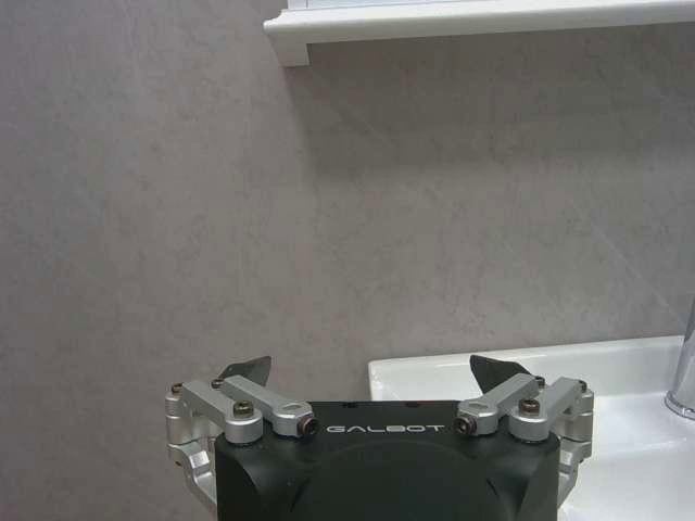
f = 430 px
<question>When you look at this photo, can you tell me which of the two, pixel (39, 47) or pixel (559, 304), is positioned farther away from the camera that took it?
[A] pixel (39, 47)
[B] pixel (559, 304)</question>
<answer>[B]</answer>
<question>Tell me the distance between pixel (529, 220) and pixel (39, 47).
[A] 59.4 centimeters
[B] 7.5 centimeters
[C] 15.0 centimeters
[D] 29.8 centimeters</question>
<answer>[A]</answer>
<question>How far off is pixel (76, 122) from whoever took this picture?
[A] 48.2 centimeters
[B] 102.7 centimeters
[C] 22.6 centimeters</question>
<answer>[A]</answer>
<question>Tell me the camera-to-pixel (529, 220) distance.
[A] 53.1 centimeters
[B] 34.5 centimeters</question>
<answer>[A]</answer>
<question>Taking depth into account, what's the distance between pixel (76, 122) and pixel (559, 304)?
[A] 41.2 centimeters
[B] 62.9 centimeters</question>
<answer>[B]</answer>
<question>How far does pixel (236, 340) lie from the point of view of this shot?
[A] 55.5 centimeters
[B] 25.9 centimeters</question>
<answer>[A]</answer>
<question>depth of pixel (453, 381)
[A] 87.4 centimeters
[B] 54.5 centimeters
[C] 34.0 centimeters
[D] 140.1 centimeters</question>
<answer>[B]</answer>
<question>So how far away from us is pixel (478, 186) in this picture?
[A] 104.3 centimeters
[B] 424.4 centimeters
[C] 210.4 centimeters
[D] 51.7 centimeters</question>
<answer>[D]</answer>
